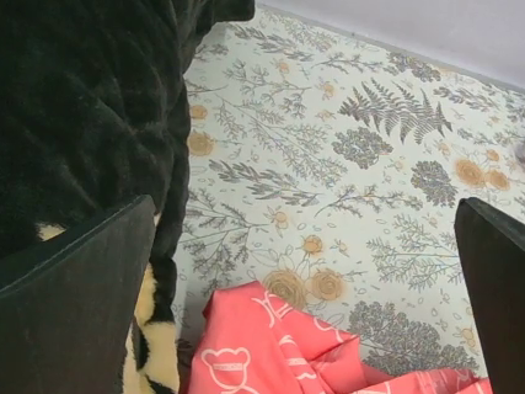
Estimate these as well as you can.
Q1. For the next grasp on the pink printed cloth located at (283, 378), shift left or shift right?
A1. The pink printed cloth located at (283, 378)? left.

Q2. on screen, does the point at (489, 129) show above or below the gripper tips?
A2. The point at (489, 129) appears above the gripper tips in the shot.

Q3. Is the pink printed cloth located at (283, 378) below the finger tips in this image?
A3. Yes.

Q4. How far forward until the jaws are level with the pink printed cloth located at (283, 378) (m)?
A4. 0.022 m more.

